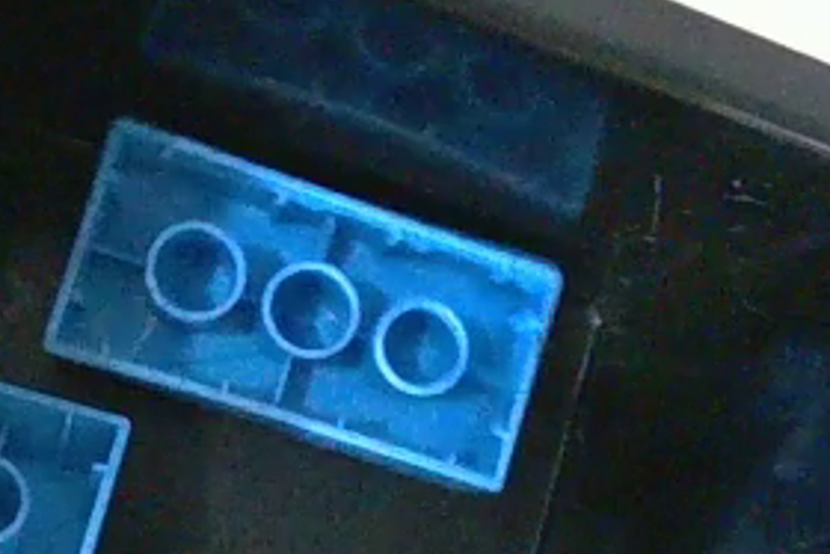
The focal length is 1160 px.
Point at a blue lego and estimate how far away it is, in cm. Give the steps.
Pixel: (229, 282)
Edge pixels: (82, 233), (531, 386)
Size in pixels = sqrt((531 - 82)^2 + (386 - 233)^2) = 474 px
True size ≈ 6.3 cm
Distance from the camera = focal length * true size / size in pixels = 1160 * 6.3 / 474 = 15.4 cm
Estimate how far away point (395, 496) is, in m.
0.180
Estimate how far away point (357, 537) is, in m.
0.178
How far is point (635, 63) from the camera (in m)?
0.112
